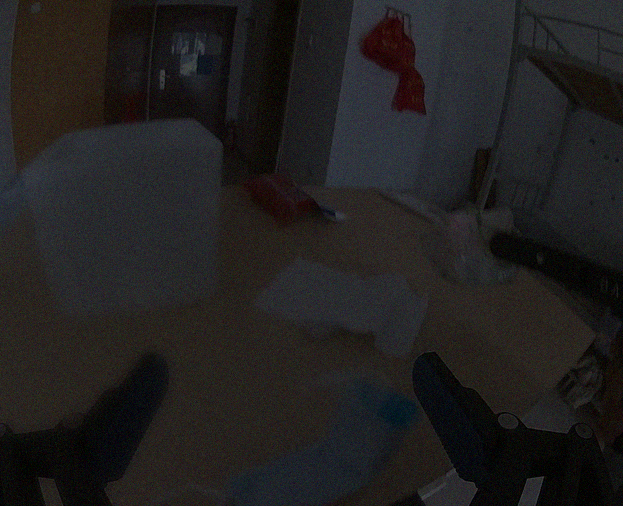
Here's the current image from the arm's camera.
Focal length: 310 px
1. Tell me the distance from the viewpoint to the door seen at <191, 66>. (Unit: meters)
It's 3.15 m away.
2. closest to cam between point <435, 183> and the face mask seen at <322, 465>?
It looks like the face mask seen at <322, 465> is nearer.
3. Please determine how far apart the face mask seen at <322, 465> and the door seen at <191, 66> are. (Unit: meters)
Roughly 4.13 m in a straight line.
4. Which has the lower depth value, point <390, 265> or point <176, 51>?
That's point <390, 265>.
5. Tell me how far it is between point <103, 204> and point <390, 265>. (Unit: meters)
My estimate is 0.36 m.
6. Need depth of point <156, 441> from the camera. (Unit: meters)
Point <156, 441> sits about 0.17 m away.
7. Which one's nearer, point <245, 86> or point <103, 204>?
Point <103, 204>, it seems.
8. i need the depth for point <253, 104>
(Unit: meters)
Roughly 3.05 m.
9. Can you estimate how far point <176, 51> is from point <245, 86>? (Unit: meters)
Roughly 1.01 m in a straight line.
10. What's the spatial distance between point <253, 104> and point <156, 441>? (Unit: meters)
roughly 3.41 m
